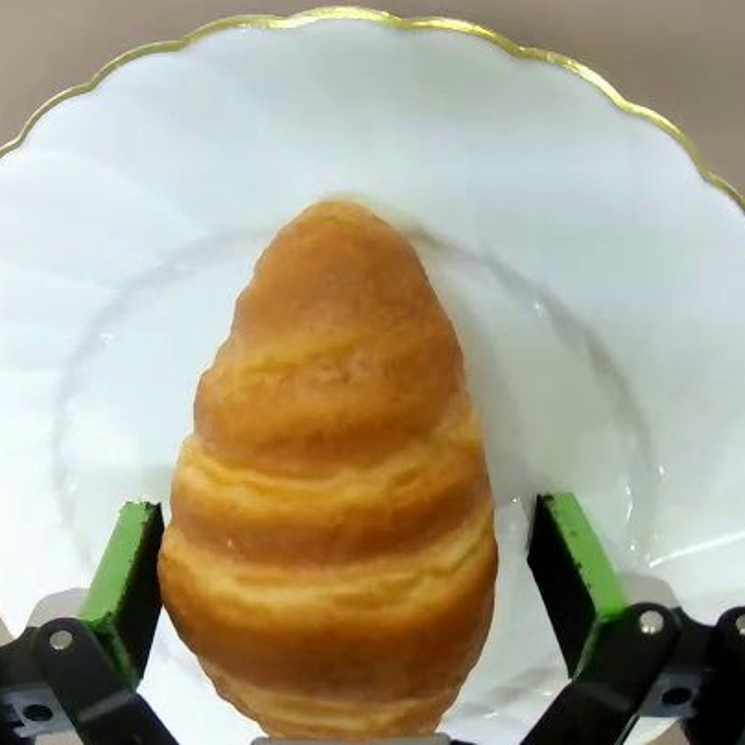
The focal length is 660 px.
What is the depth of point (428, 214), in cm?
11.3
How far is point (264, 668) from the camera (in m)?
0.107
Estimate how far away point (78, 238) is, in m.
0.127
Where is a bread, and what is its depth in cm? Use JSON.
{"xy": [334, 485], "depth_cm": 10.5}
